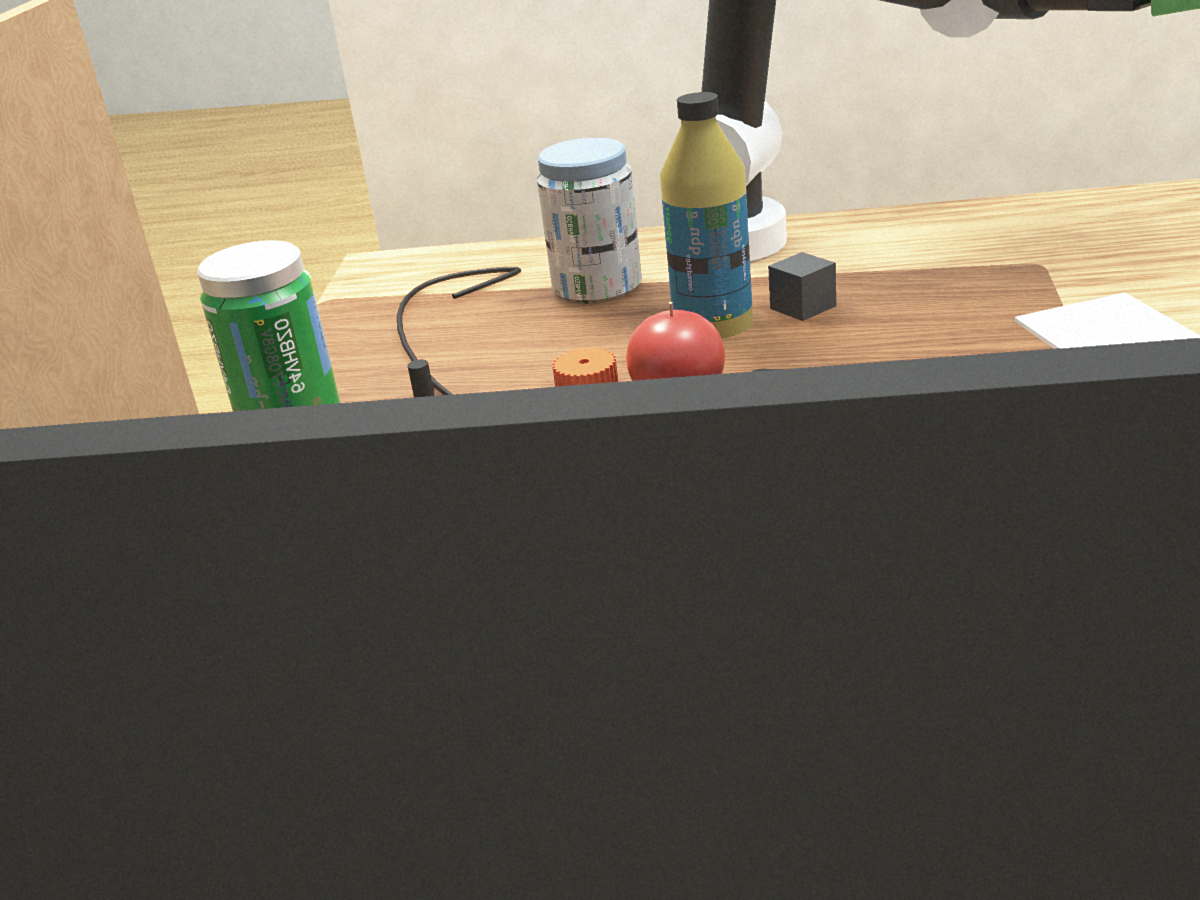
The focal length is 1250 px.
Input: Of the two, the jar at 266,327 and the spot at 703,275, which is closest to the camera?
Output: jar at 266,327
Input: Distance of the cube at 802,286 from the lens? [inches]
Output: 38.4
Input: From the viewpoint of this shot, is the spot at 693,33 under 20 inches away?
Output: no
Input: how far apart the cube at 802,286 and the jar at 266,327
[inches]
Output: 16.2
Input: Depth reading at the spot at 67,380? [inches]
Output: 42.9
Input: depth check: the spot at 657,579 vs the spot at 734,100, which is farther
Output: spot at 734,100
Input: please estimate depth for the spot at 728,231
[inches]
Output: 37.0
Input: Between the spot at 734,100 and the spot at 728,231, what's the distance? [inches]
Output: 6.7
